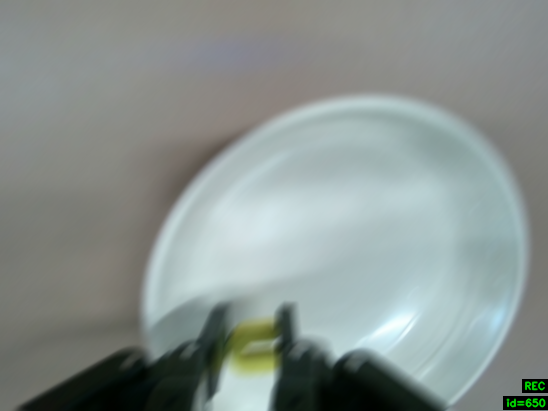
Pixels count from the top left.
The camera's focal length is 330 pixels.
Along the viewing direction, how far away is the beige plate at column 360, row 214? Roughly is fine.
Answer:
Approximately 178 millimeters.
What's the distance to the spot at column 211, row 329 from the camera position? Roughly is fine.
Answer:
It's roughly 134 millimeters from the lens.
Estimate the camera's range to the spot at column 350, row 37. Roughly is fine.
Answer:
Close to 158 millimeters.
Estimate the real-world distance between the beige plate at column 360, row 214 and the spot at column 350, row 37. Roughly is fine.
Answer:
About 89 millimeters apart.
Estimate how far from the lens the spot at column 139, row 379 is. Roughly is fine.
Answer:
Looks like 104 millimeters.
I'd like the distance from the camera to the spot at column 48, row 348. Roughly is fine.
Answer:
The camera is 171 millimeters from the spot at column 48, row 348.
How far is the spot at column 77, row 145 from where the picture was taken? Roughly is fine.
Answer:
Depth: 150 millimeters.
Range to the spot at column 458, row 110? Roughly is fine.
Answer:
The depth is 178 millimeters.
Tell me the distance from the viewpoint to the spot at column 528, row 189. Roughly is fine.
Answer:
It's about 199 millimeters away.
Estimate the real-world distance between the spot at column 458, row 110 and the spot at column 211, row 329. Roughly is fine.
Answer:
roughly 167 millimeters
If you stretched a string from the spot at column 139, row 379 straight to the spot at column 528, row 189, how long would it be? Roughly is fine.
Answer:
Close to 228 millimeters.
